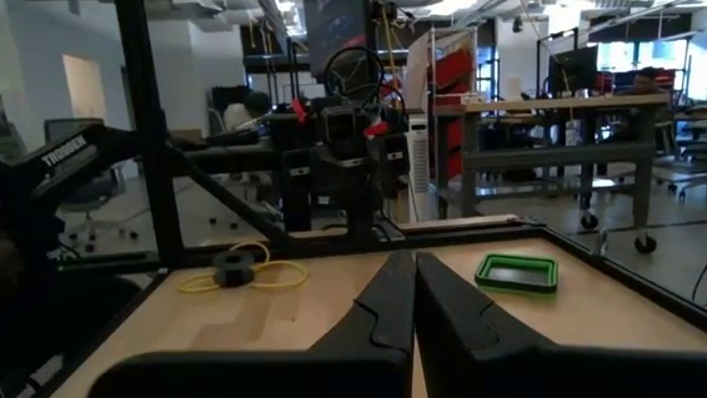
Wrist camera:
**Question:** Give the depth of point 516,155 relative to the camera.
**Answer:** Around 250.3 centimeters

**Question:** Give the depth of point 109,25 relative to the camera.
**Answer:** Around 523.2 centimeters

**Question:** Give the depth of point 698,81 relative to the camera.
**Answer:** Around 509.6 centimeters

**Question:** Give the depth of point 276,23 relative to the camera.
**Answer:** Around 485.1 centimeters

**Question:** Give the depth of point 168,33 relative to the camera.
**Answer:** Around 505.1 centimeters

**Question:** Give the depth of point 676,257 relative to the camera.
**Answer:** Around 257.9 centimeters

